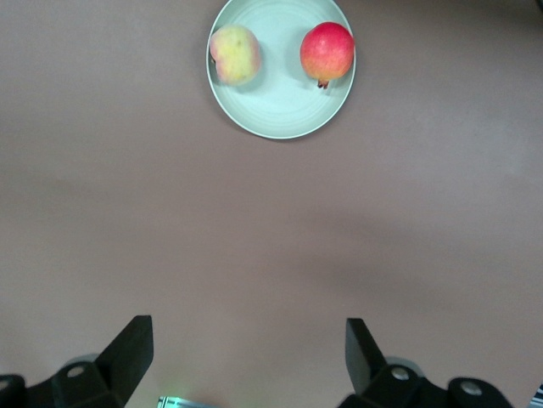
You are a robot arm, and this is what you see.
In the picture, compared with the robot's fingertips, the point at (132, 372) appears lower.
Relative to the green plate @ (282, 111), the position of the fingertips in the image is lower.
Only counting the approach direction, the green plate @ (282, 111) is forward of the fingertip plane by 39 centimeters.
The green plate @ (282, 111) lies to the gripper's right.
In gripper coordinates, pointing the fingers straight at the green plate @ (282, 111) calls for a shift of 3 centimeters right and 17 centimeters up.
